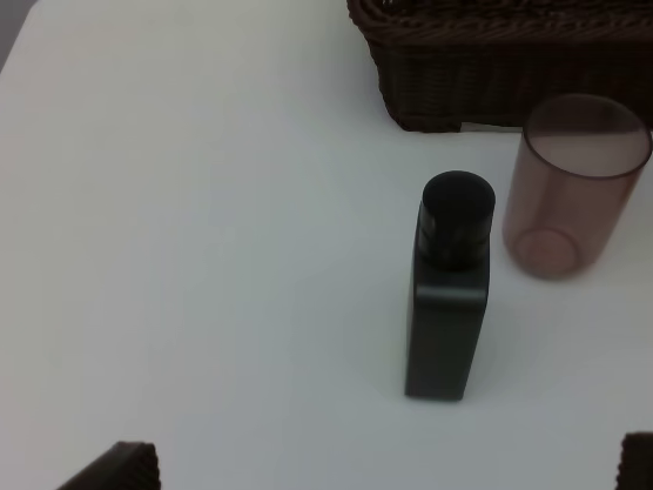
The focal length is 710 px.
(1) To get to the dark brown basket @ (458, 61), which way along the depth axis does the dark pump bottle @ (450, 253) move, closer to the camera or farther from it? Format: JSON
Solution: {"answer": "farther"}
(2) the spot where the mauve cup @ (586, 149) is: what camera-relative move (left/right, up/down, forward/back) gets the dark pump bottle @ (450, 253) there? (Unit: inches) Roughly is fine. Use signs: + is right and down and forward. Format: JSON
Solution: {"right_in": 3, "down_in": -2, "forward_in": 4}
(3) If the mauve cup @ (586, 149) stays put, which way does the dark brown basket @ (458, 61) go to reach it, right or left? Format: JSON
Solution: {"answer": "right"}
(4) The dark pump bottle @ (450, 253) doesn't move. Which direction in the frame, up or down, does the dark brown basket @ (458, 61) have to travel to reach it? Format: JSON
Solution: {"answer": "down"}
